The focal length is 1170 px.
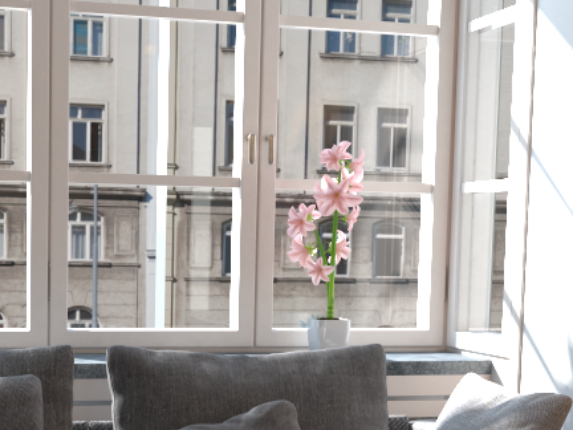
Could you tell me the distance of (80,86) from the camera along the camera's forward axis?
56.8 metres

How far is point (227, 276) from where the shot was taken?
53.8 m

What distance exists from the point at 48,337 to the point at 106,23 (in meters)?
54.6

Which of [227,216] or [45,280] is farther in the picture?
[227,216]

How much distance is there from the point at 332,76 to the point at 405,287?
9995 mm

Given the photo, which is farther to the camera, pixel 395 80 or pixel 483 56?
pixel 395 80

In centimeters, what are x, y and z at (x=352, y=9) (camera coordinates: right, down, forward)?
(283, -900, 5403)

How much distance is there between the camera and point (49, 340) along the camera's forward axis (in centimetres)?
367

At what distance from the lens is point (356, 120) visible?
53814 millimetres

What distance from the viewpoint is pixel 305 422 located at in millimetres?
3199

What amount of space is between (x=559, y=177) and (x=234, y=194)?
31.5m

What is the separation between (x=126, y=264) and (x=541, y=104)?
175ft

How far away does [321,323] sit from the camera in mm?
3754

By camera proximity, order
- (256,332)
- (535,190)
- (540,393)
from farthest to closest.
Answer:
(256,332) > (535,190) > (540,393)

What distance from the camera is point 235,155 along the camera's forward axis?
1377 inches

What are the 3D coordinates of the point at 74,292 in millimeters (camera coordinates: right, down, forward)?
(-10222, 3708, 56145)

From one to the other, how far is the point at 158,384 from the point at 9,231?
54772mm

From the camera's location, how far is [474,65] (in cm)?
1735

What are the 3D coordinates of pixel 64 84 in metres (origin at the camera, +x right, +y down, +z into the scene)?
(-0.70, -0.41, 3.70)

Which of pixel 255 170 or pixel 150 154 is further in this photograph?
pixel 150 154

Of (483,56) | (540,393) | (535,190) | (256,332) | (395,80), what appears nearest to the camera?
(540,393)

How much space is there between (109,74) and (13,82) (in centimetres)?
464

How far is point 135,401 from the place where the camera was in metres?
3.11
